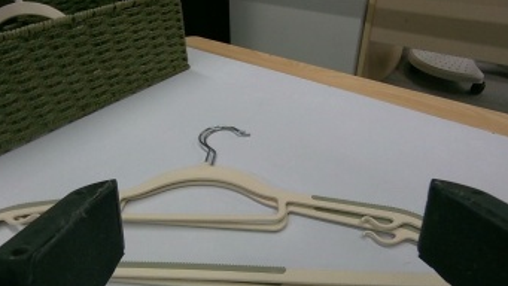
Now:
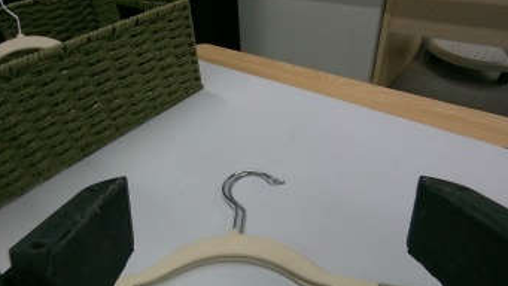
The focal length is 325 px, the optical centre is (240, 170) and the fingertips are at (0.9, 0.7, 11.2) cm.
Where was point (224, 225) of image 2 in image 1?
[198, 161]
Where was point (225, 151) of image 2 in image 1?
[204, 113]
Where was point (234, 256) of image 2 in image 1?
[203, 180]
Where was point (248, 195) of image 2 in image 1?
[220, 144]
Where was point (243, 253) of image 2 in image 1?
[210, 178]
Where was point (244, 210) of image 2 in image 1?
[215, 151]
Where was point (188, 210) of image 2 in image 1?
[169, 152]
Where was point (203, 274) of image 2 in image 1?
[178, 193]
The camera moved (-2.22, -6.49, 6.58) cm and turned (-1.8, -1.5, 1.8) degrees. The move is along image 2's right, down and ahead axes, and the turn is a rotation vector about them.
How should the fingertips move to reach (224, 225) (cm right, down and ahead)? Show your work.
Same point in image 1: (198, 161)
Lens distortion: small
Corrected for the turn = (198, 161) rotated by (1.8, 1.5, -1.8) degrees = (206, 152)
Parallax in y = 152 - 225 = -73 px
Pixels from centre = 152 - 170 = -18 px
Depth = (focal length * move down - pixels from centre * move ahead) / parallax = (325 * (-6.49) - (-18) * 6.58) / (-73) = (-2109.25 - (-118.44)) / (-73) = -1990.81 / (-73) = 27.3 cm
Right of the camera = (x - centre x) * depth / focal length = (224 - 240) * 27.3 / 325 = -1.3 cm
Down from the camera = (y - centre y) * depth / focal length = (225 - 170) * 27.3 / 325 = 4.6 cm
Offset = (right, down, depth) - fingertips = (-1.3, 4.6, 27.3) - (0.9, 0.7, 11.2) = (-2.2, 3.9, 16.1) cm
Is that point where the fingertips would close? no
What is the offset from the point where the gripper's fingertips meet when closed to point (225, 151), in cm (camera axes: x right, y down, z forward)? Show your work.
Same point in image 1: (204, 113)
Lens distortion: small
Corrected for the turn = (204, 113) rotated by (1.8, 1.5, -1.8) degrees = (210, 104)
Parallax in y = 104 - 151 = -47 px
Pixels from centre = 104 - 170 = -66 px
Depth = (focal length * move down - pixels from centre * move ahead) / parallax = (325 * (-6.49) - (-66) * 6.58) / (-47) = (-2109.25 - (-434.28)) / (-47) = -1674.97 / (-47) = 35.6 cm
Right of the camera = (x - centre x) * depth / focal length = (225 - 240) * 35.6 / 325 = -1.6 cm
Down from the camera = (y - centre y) * depth / focal length = (151 - 170) * 35.6 / 325 = -2.1 cm
Offset = (right, down, depth) - fingertips = (-1.6, -2.1, 35.6) - (0.9, 0.7, 11.2) = (-2.5, -2.8, 24.4) cm
Is that point where the fingertips would close? no
